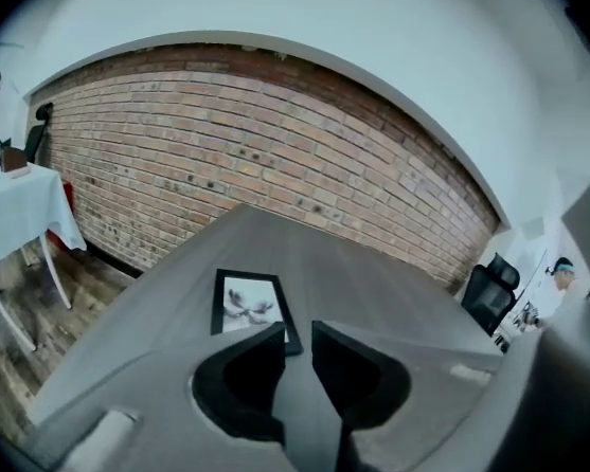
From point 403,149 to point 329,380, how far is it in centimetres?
92.0

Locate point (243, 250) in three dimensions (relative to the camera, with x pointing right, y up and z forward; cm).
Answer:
(-12.3, -3.3, 36.8)

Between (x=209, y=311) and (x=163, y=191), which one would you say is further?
(x=163, y=191)

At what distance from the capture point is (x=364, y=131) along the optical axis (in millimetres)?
621

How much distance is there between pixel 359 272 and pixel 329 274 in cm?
14.8

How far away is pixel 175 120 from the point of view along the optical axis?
571 mm

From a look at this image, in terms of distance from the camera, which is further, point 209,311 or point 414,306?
point 414,306

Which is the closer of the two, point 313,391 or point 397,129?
point 313,391

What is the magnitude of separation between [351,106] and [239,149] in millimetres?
524

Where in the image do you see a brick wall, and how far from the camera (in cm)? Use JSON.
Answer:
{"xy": [230, 146], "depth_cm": 63.7}

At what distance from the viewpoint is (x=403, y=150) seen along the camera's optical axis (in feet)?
2.12

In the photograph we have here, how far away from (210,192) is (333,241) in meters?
0.61

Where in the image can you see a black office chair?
(489, 293)

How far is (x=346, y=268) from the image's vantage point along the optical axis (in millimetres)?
493

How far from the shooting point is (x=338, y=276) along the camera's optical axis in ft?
1.38

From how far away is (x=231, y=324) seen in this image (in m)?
0.19

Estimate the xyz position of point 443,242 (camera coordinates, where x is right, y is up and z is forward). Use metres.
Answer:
(0.992, -0.033, 0.836)

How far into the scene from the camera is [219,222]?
0.45 metres

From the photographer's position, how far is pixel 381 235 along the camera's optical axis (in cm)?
80.4
